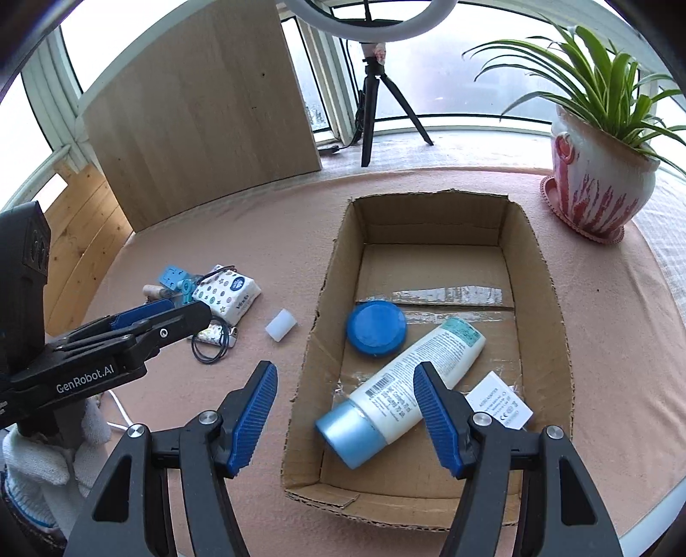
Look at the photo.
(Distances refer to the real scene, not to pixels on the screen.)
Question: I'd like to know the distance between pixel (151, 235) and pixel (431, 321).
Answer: 62.3 cm

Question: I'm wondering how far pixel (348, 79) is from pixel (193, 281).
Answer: 45.5 cm

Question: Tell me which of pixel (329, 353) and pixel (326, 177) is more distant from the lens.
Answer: pixel (326, 177)

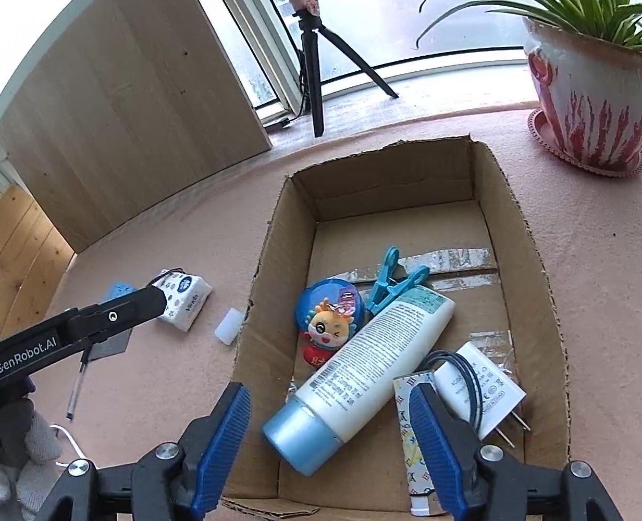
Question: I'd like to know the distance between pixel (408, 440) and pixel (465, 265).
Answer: 13.3 cm

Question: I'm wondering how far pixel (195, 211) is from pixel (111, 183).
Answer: 24.2 cm

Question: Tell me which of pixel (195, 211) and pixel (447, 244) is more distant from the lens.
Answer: pixel (195, 211)

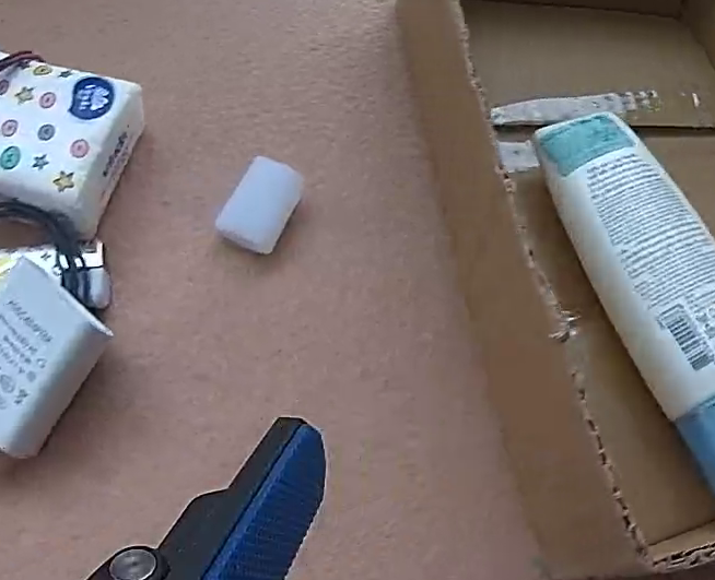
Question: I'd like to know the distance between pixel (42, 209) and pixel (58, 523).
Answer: 9.5 cm

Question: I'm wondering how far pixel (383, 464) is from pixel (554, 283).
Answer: 8.8 cm

